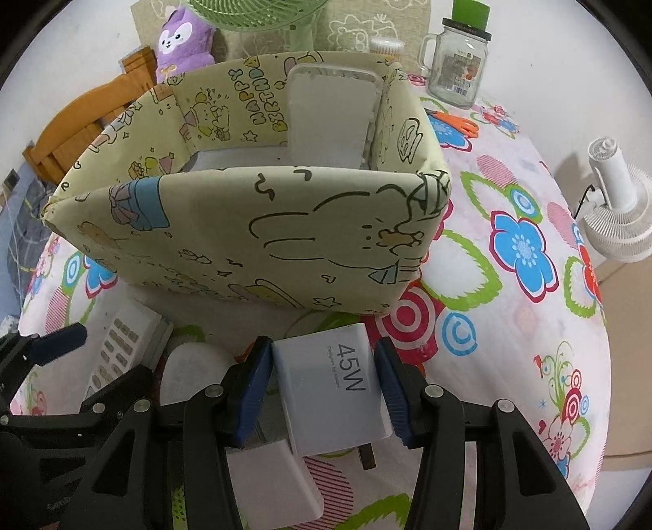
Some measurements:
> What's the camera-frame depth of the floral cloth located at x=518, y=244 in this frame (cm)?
16.1
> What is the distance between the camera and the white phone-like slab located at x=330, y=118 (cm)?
13.8
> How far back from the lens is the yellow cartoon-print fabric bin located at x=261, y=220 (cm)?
6.7
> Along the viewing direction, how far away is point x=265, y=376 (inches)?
3.7
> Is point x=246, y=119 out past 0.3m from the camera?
nope
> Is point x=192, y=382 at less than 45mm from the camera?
nope
